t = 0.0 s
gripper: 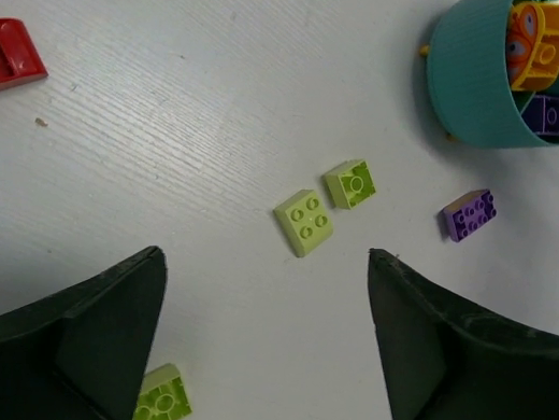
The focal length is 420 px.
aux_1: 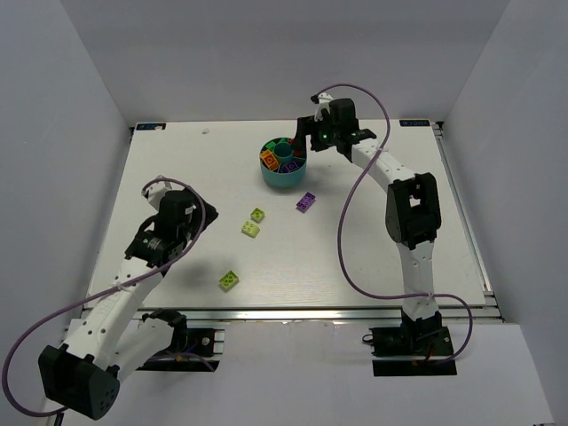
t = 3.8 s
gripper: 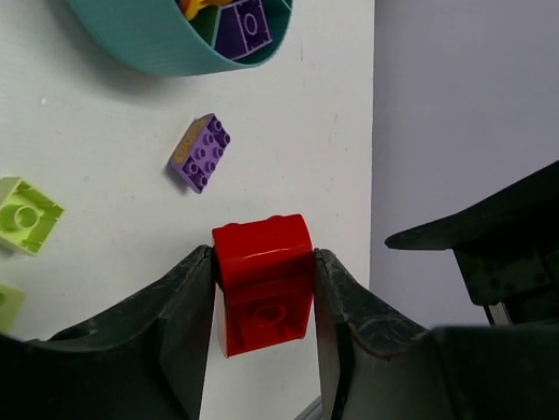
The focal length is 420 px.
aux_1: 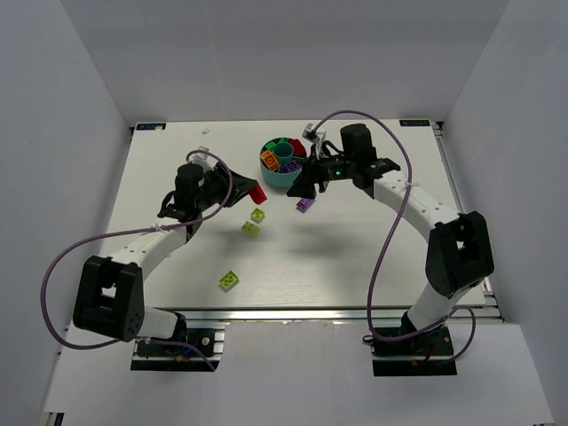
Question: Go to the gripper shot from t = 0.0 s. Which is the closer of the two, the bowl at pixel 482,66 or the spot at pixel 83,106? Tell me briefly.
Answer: The spot at pixel 83,106, I think.

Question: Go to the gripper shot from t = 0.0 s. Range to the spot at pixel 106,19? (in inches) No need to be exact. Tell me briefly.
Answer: Looks like 11 in.

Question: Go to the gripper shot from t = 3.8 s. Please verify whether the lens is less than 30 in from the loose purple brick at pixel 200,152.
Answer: Yes.

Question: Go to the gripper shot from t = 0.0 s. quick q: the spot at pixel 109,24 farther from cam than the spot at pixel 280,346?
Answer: No.

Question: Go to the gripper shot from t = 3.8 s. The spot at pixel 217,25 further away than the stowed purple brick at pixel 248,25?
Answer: No.

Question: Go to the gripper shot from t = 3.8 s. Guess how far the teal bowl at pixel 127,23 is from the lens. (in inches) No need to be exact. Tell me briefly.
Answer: Somewhere near 9 in.

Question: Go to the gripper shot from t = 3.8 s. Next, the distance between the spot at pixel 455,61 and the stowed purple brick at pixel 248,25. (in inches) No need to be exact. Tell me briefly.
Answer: About 23 in.

